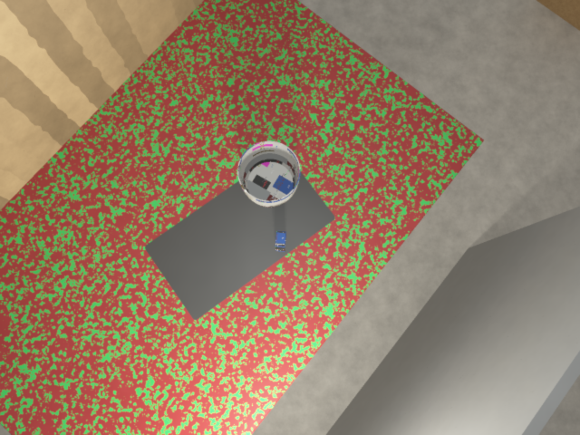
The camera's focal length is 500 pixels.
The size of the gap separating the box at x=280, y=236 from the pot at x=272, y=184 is 6.2 cm.
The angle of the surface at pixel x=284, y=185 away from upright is 90 degrees.
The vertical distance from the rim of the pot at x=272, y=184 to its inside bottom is 11.2 cm.
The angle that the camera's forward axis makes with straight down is 11 degrees.
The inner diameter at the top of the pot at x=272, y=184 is 13.8 cm.
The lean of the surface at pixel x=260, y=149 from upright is 4 degrees.
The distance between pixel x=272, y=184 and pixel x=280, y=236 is 16.7 cm.
